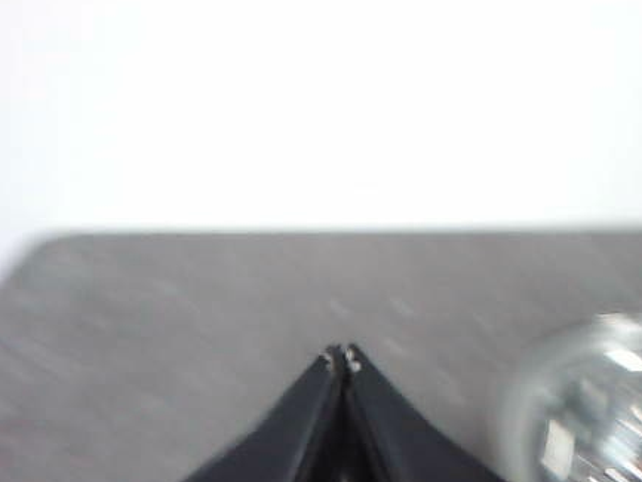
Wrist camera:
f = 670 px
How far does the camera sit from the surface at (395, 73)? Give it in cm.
78.9 cm

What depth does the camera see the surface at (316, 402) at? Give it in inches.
4.1 in

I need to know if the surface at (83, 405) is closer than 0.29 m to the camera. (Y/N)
N

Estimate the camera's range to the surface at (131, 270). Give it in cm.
75.8 cm

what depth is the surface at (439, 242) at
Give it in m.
0.819 m

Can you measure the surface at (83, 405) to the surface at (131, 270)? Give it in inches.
9.1 in

